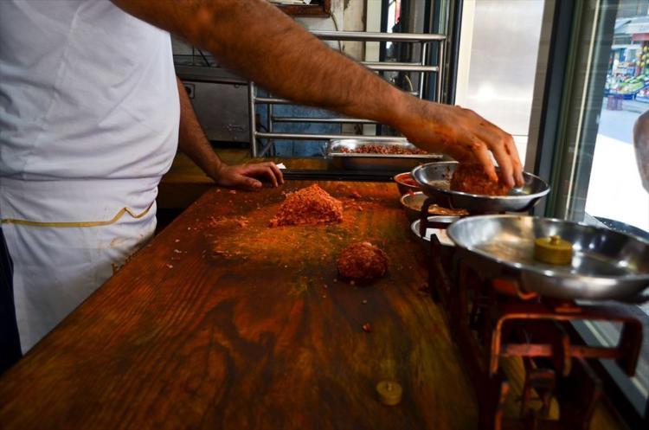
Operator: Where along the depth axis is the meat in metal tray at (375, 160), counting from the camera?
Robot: From the lens, the meat in metal tray at (375, 160) is about 1.831m away.
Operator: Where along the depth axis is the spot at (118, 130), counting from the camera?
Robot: From the lens, the spot at (118, 130) is about 1.312m away.
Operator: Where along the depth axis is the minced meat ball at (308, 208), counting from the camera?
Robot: From the lens, the minced meat ball at (308, 208) is about 1.433m away.
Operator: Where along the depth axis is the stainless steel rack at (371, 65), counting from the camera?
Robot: From the lens, the stainless steel rack at (371, 65) is about 1.961m away.
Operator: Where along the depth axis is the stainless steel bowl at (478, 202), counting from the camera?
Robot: From the lens, the stainless steel bowl at (478, 202) is about 1.018m away.
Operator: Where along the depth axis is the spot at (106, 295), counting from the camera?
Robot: From the lens, the spot at (106, 295) is about 1.107m away.
